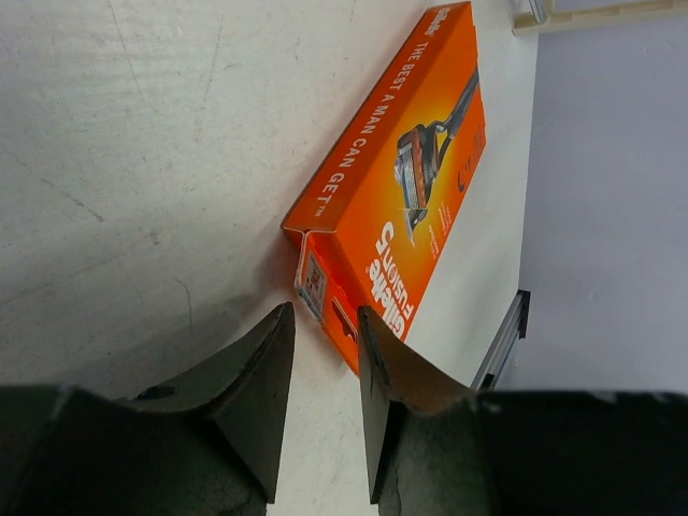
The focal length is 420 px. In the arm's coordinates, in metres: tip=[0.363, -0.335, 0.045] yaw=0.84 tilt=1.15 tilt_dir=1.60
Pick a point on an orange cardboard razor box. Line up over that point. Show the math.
Orange cardboard razor box: at (369, 225)
Spot straight below the gripper: (311, 308)
Gap right in the picture ≈ 0.034 m
Gap up in the picture ≈ 0.028 m
Picture right, in the arm's axes = (cos(yaw), sin(yaw)) = (cos(0.84), sin(0.84)) = (0.667, 0.745)
Picture up, in the arm's axes = (-sin(yaw), cos(yaw)) = (-0.745, 0.667)
Move = gap right * picture right + gap up * picture up = 0.034 * (0.667, 0.745) + 0.028 * (-0.745, 0.667) = (0.002, 0.044) m
Target = tip + move = (0.363, -0.335) + (0.002, 0.044) = (0.365, -0.291) m
Distance to move = sqrt(0.002^2 + 0.044^2) = 0.044 m
Lined up already (within 0.02 m)? 0.044 >= 0.02, so no
